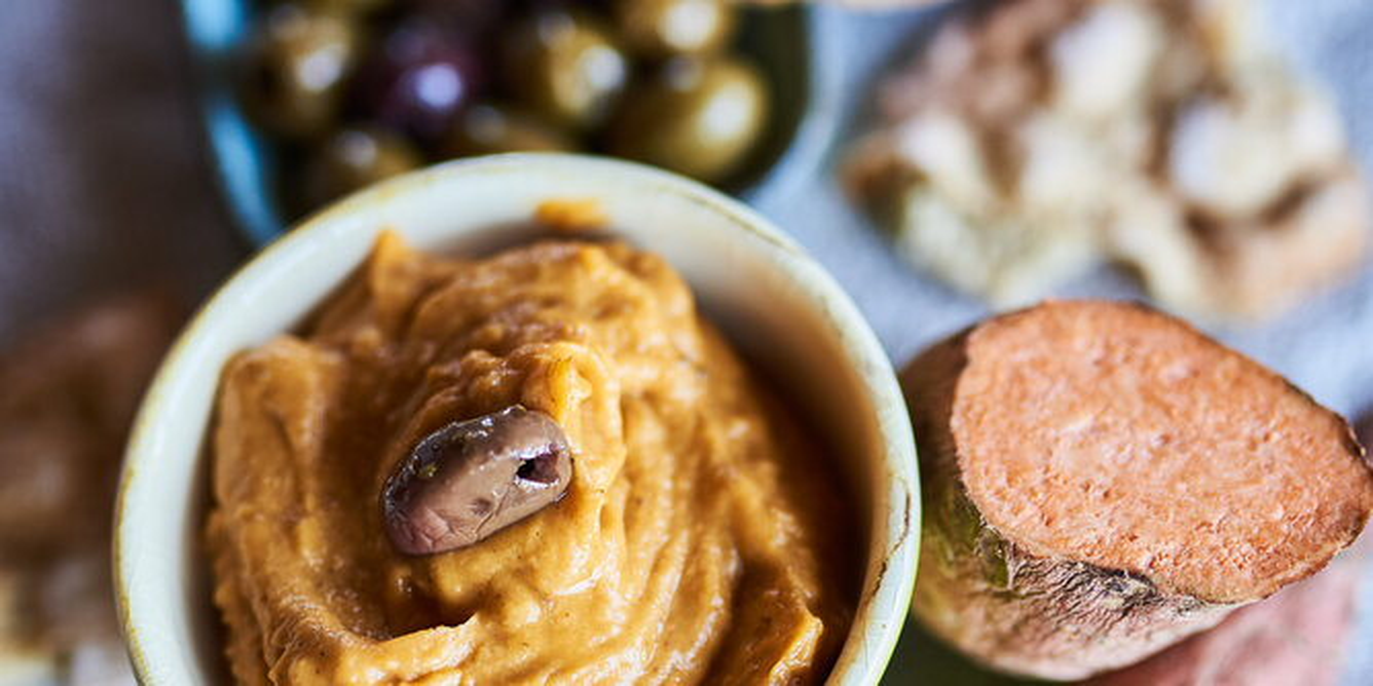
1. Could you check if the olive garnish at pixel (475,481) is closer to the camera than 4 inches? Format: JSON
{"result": false}
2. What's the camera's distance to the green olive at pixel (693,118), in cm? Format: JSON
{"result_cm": 28}
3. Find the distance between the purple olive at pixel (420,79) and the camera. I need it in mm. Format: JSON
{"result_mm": 283}
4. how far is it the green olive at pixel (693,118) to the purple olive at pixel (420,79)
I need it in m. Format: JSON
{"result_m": 0.04}
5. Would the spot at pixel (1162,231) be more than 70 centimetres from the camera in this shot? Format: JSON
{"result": false}
